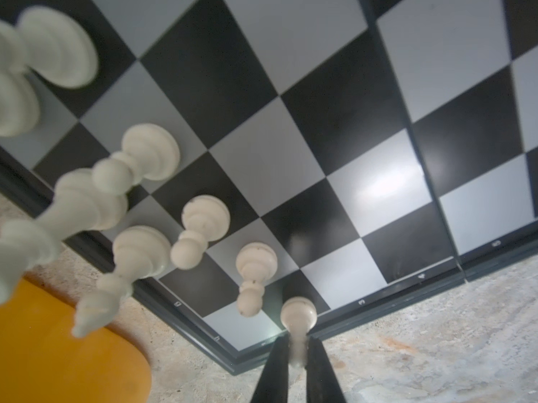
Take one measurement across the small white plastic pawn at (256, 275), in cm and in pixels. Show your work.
Actual size ~ 2.4 cm
Edge pixels: (256, 242), (256, 314)
Apparent size = 314 - 242 = 72 px
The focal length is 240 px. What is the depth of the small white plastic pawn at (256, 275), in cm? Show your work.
Depth = focal length * actual size / apparent size = 240 * 2.4 / 72 = 8.0 cm
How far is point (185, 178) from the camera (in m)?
0.081
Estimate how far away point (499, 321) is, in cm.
14.6
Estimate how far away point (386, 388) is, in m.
0.181
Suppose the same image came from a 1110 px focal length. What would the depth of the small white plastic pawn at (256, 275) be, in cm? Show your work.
Depth = focal length * actual size / apparent size = 1110 * 2.4 / 72 = 37.0 cm
